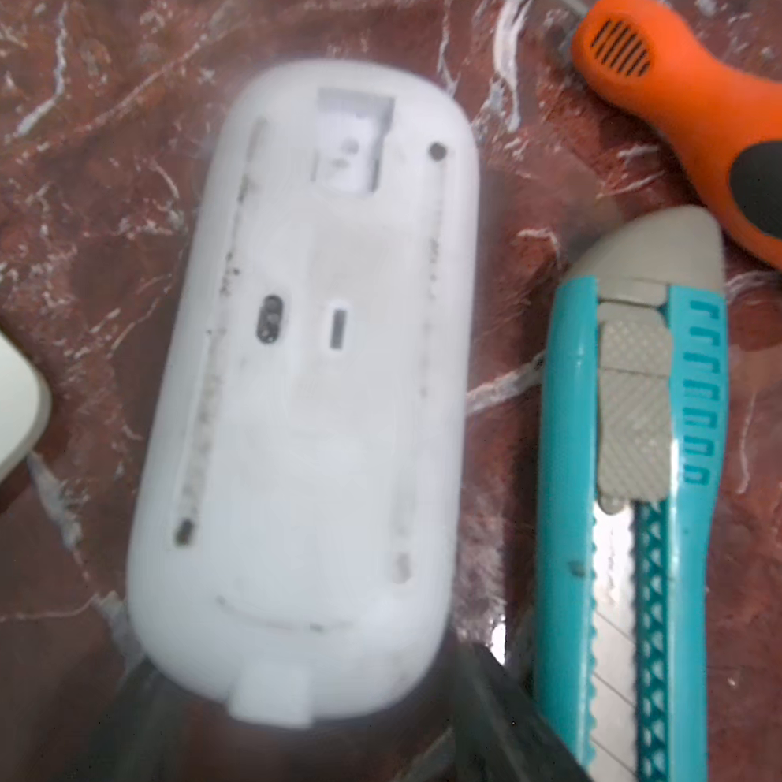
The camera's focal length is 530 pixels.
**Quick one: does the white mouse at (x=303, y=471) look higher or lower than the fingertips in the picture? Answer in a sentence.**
The white mouse at (x=303, y=471) is higher in the picture.

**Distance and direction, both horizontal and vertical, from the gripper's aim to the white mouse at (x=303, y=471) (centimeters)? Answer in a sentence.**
That's 0.2 cm left and 3.6 cm up.

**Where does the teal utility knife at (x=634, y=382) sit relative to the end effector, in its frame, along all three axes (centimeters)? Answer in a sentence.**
Move the gripper 5.9 cm right, 4.1 cm up and 2.3 cm forward.

